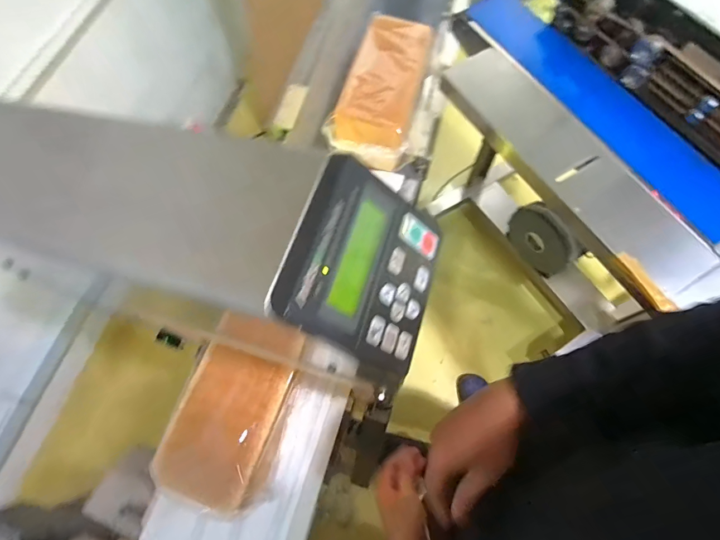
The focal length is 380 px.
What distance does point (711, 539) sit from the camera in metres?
0.26

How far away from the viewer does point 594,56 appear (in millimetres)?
863

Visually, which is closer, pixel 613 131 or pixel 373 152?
pixel 373 152

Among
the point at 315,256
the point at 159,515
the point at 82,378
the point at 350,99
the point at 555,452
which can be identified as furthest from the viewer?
the point at 82,378

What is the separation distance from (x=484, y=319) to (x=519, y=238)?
30.8 cm

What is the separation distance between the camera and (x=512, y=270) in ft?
4.82

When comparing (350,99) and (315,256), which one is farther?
(350,99)

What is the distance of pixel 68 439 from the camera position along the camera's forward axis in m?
1.20

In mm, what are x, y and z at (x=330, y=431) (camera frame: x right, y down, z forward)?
(-49, 274, 654)

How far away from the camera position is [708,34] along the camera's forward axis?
70.7 cm

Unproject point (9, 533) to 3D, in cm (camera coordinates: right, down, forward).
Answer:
(-48.5, 36.5, 52.9)

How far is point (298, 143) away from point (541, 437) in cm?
79.2

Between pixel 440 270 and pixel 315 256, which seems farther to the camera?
pixel 440 270

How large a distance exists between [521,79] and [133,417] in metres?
1.53

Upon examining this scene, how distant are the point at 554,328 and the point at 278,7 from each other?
150.8 cm

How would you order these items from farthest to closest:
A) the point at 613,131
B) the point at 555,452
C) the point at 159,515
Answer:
1. the point at 613,131
2. the point at 159,515
3. the point at 555,452

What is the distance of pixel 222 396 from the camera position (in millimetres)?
547

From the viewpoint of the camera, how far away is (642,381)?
0.30m

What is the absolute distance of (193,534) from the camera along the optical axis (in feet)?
1.89

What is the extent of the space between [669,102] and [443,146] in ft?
2.37

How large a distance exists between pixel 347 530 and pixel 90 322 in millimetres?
1127

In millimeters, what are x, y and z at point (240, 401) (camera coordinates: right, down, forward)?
(-169, 187, 544)

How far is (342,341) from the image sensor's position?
0.997 ft
